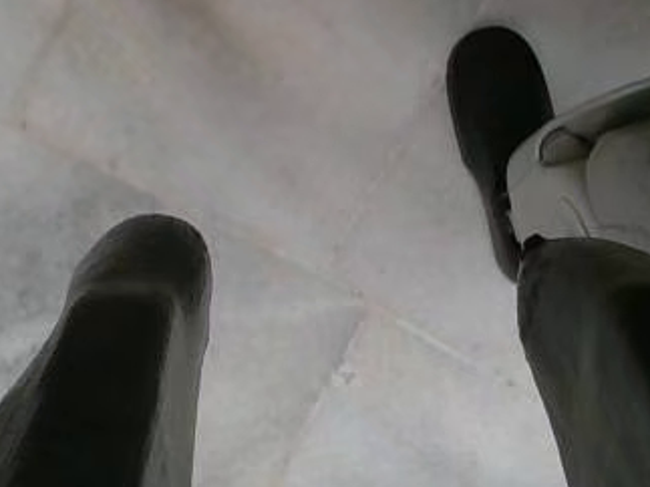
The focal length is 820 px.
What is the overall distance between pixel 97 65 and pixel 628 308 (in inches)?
24.00

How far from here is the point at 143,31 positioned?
0.624 m

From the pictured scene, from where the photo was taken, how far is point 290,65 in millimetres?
622

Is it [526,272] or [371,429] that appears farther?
[371,429]

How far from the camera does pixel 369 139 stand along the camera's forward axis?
2.069 feet

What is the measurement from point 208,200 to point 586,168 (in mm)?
386

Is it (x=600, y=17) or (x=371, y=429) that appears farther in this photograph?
(x=371, y=429)

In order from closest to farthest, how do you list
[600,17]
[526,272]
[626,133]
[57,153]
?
[526,272] < [626,133] < [600,17] < [57,153]

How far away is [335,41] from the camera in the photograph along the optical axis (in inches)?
24.22

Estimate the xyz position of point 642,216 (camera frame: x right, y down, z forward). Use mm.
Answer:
(88, -8, 231)

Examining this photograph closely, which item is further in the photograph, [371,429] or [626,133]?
[371,429]

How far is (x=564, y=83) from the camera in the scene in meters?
0.610

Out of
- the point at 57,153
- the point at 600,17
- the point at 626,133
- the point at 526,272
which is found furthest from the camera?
the point at 57,153

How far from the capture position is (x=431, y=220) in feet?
2.106

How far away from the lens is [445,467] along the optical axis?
0.690 meters

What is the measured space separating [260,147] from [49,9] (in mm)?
198

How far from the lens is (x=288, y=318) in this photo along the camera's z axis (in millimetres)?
669

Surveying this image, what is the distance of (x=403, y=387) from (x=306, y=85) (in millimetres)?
252

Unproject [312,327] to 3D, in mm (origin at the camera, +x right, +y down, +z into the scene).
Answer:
(-10, 66, 669)

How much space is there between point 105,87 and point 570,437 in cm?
59.8

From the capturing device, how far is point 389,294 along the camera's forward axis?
658 mm

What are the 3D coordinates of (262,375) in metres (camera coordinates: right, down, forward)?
(-0.051, 0.106, 0.681)

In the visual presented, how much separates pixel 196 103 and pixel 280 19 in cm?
9.3
